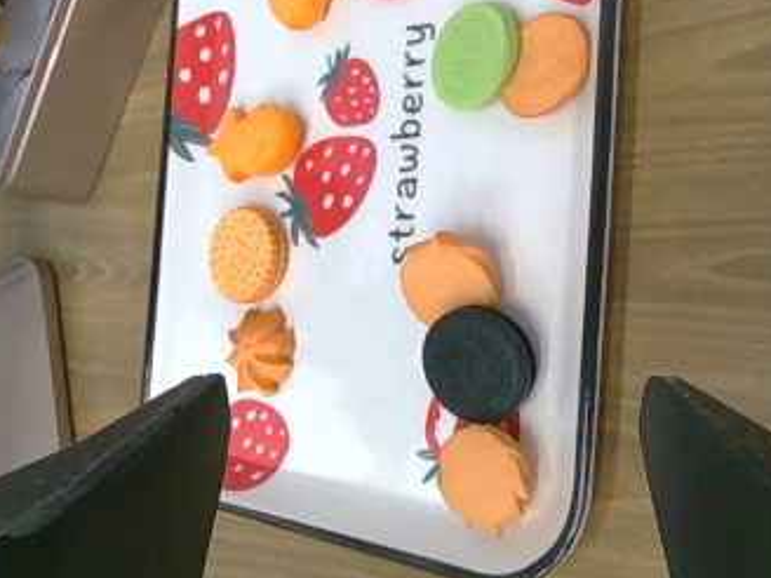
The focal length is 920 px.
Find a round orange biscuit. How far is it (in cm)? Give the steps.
Location: (250, 252)
Edge pixels: (249, 207), (249, 301)
Apparent span = 301 - 207 = 94 px
Physical span ≈ 4.6 cm
Distance = focal length · physical span / apparent span = 920 · 4.6 / 94 = 45.0 cm
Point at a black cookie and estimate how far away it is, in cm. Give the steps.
Location: (480, 358)
Edge pixels: (479, 308), (479, 421)
Apparent span = 421 - 308 = 113 px
Physical span ≈ 4.4 cm
Distance = focal length · physical span / apparent span = 920 · 4.4 / 113 = 35.8 cm
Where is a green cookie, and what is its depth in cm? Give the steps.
Location: (475, 57)
Edge pixels: (475, 3), (475, 106)
Apparent span = 106 - 3 = 103 px
Physical span ≈ 4.4 cm
Distance = focal length · physical span / apparent span = 920 · 4.4 / 103 = 39.3 cm
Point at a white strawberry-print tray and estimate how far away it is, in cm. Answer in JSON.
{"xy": [334, 456], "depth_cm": 42.0}
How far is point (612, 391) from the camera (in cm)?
34.2
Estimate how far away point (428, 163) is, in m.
0.400
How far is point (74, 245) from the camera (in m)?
0.571
